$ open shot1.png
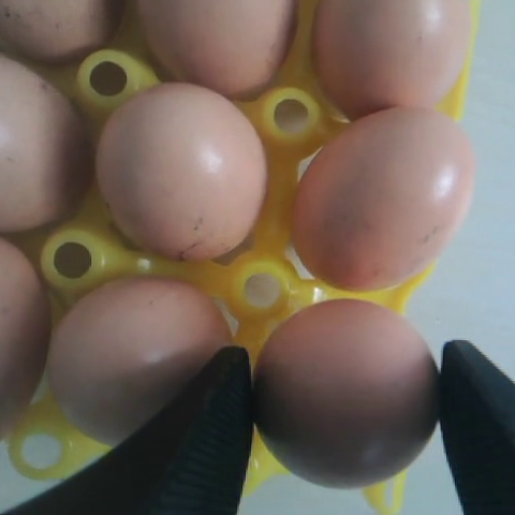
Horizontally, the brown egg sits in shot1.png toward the right.
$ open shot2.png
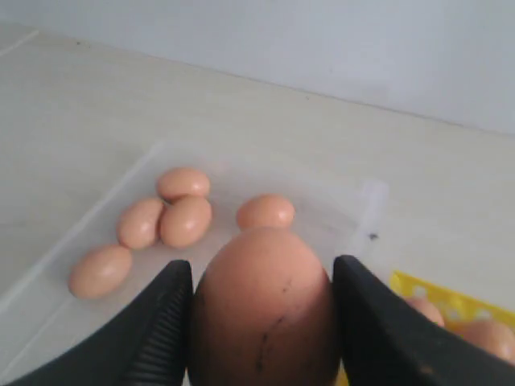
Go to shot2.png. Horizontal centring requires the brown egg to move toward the right.
